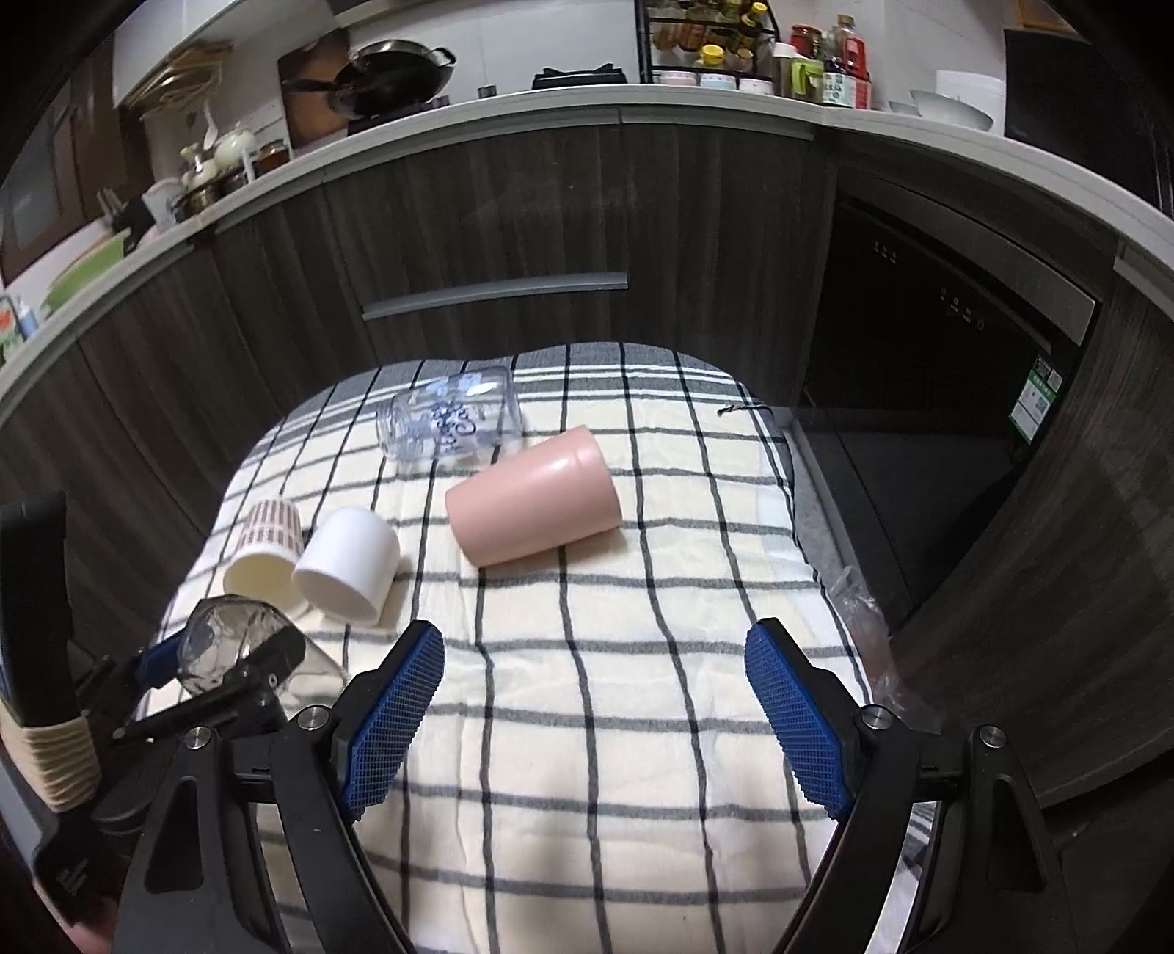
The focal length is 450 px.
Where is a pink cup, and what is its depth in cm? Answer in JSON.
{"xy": [533, 496], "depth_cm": 27.8}
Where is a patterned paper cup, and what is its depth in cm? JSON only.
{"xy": [268, 547], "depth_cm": 25.4}
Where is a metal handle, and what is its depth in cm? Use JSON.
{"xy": [496, 294], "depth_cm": 83.5}
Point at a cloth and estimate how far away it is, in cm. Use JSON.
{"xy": [602, 661], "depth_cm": 26.1}
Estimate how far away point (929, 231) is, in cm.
38.4
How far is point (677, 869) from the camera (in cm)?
17.3
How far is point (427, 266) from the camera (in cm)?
78.2
